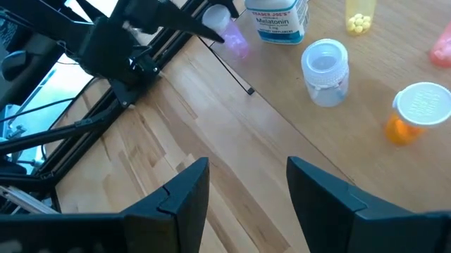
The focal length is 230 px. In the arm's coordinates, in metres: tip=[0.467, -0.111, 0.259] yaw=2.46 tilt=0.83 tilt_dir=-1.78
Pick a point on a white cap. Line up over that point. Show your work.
White cap: pixel (421, 102)
Going straight down, the gripper lands at: (318, 196)
Offset right in the image ≈ 0.087 m
Offset up in the image ≈ 0.039 m
Image right, in the arm's axes = (cos(yaw), sin(yaw)) = (cos(2.46), sin(2.46)) = (-0.777, 0.630)
Image up, in the arm's axes = (-sin(yaw), cos(yaw)) = (-0.630, -0.777)
Move = offset right × image right + offset up × image up = 0.087 × (-0.777, 0.630) + 0.039 × (-0.630, -0.777) = (-0.092, 0.025) m
New position = tip + move = (0.467, -0.111) + (-0.092, 0.025) = (0.375, -0.086) m
Length of the move = √((-0.092)² + 0.025²) = 0.095 m
Lined up before moving (within 0.02 m)? 0.095 ≥ 0.02, so no
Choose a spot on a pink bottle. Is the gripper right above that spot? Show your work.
Pink bottle: pixel (216, 20)
Going straight down, the gripper lands at: (318, 196)
Offset right in the image ≈ -0.058 m
Offset up in the image ≈ 0.173 m
Image right, in the arm's axes = (cos(yaw), sin(yaw)) = (cos(2.46), sin(2.46)) = (-0.777, 0.630)
Image up, in the arm's axes = (-sin(yaw), cos(yaw)) = (-0.630, -0.777)
Move = offset right × image right + offset up × image up = -0.058 × (-0.777, 0.630) + 0.173 × (-0.630, -0.777) = (-0.064, -0.171) m
New position = tip + move = (0.467, -0.111) + (-0.064, -0.171) = (0.403, -0.282) m
Length of the move = √((-0.064)² + (-0.171)²) = 0.183 m
Lined up (within 0.02 m)? 0.183 ≥ 0.02, so no
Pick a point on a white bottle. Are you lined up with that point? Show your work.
White bottle: pixel (280, 15)
Going straight down, the gripper lands at: (318, 196)
Offset right in the image ≈ 0.011 m, after correcting for the viewing angle (in raw pixels, the point is left of the landing spot)
Offset up in the image ≈ 0.145 m
Image right, in the arm's axes = (cos(yaw), sin(yaw)) = (cos(2.46), sin(2.46)) = (-0.777, 0.630)
Image up, in the arm's axes = (-sin(yaw), cos(yaw)) = (-0.630, -0.777)
Move = offset right × image right + offset up × image up = 0.011 × (-0.777, 0.630) + 0.145 × (-0.630, -0.777) = (-0.100, -0.106) m
New position = tip + move = (0.467, -0.111) + (-0.100, -0.106) = (0.367, -0.217) m
Length of the move = √((-0.100)² + (-0.106)²) = 0.146 m
Lined up (within 0.02 m)? 0.146 ≥ 0.02, so no
